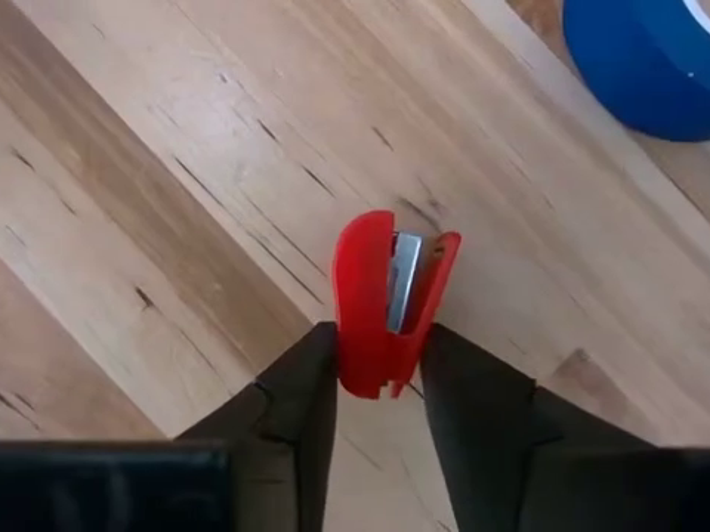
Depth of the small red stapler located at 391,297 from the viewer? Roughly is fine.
Approx. 10cm
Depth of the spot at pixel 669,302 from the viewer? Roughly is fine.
Approx. 12cm
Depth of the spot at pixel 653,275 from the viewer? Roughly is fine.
Approx. 12cm
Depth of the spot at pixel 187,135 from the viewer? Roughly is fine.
Approx. 12cm
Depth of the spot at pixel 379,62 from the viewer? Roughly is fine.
Approx. 13cm
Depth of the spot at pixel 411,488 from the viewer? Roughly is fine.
Approx. 12cm
